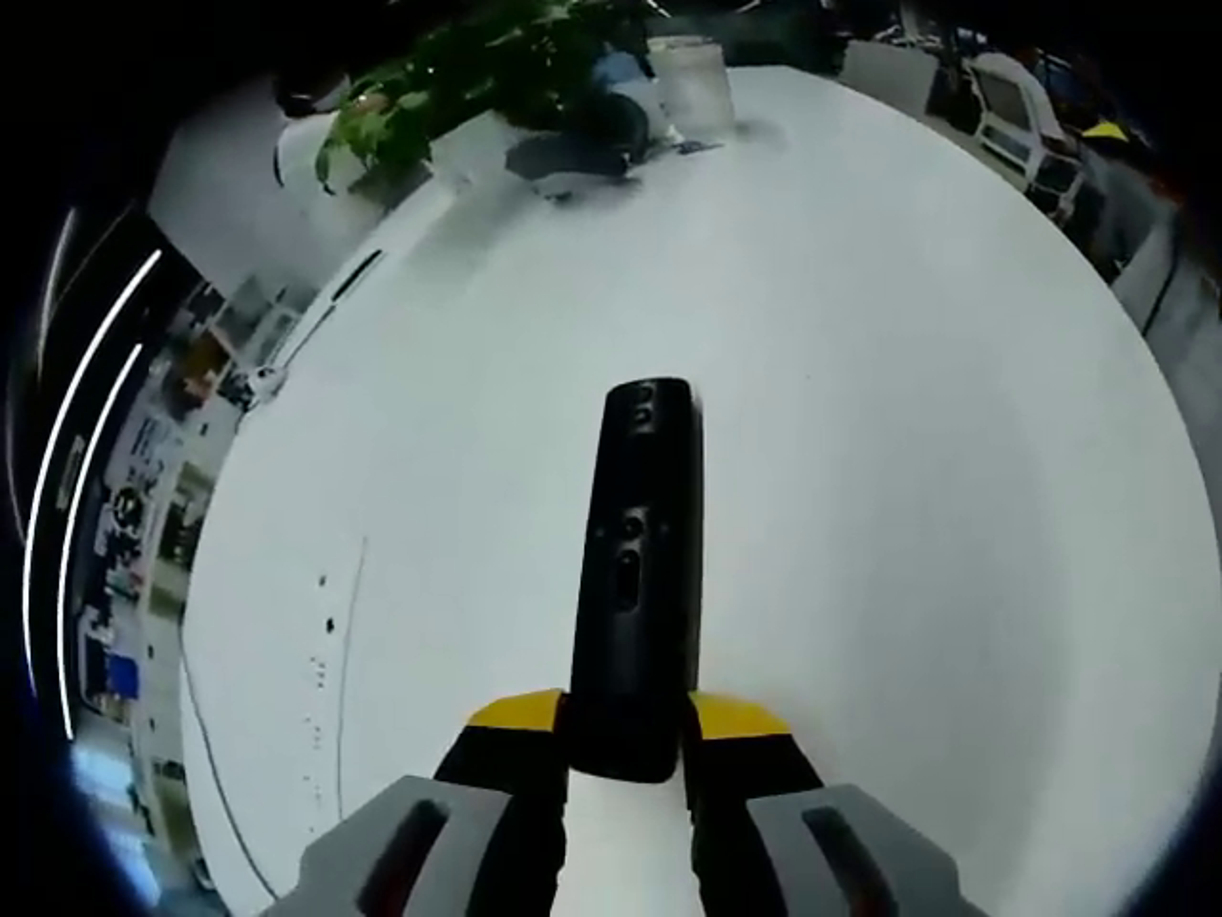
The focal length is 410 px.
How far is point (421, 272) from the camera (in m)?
0.362
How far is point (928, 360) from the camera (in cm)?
15.4
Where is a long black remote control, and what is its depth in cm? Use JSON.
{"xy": [621, 715], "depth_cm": 11.8}
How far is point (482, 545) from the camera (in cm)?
18.5
